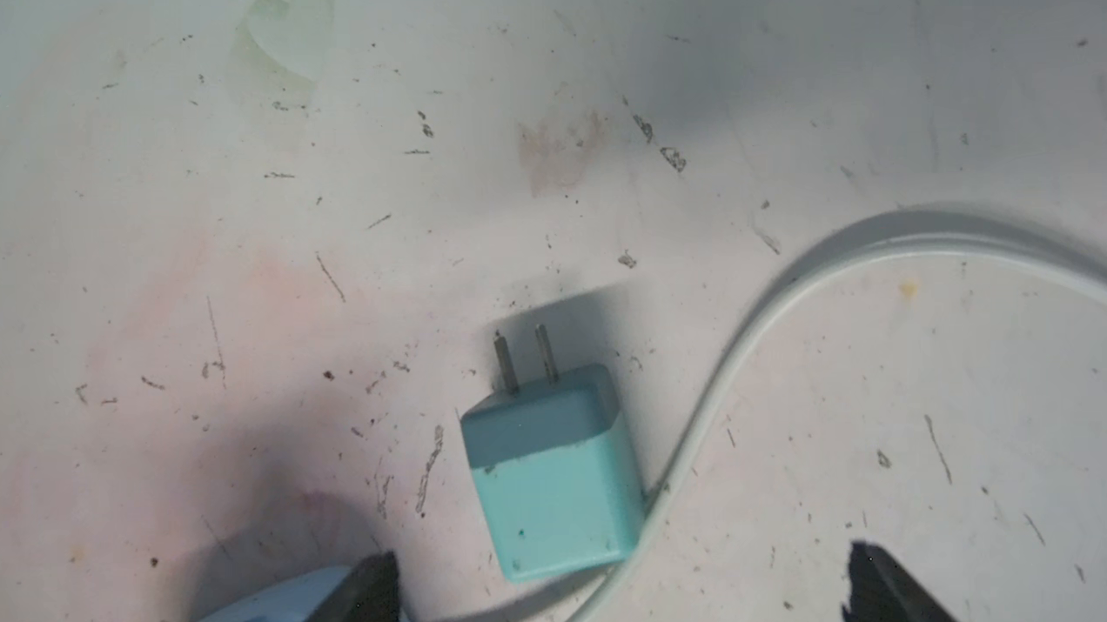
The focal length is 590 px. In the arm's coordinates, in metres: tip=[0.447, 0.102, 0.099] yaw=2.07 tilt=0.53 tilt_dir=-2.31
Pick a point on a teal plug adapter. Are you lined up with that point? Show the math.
Teal plug adapter: pixel (553, 478)
Where the gripper would land: (662, 431)
Offset right in the image ≈ -0.027 m
Offset up in the image ≈ -0.007 m
Image right, in the arm's axes = (cos(yaw), sin(yaw)) = (cos(2.07), sin(2.07)) = (-0.479, 0.878)
Image up, in the arm's axes = (-sin(yaw), cos(yaw)) = (-0.878, -0.479)
Move = offset right * image right + offset up * image up = -0.027 * (-0.479, 0.878) + (-0.007) * (-0.878, -0.479) = (0.019, -0.020) m
Goal = tip + move = (0.447, 0.102) + (0.019, -0.020) = (0.466, 0.082) m
Distance to move = sqrt(0.019^2 + (-0.020)^2) = 0.028 m
Lined up (within 0.02 m)? 0.028 >= 0.02, so no
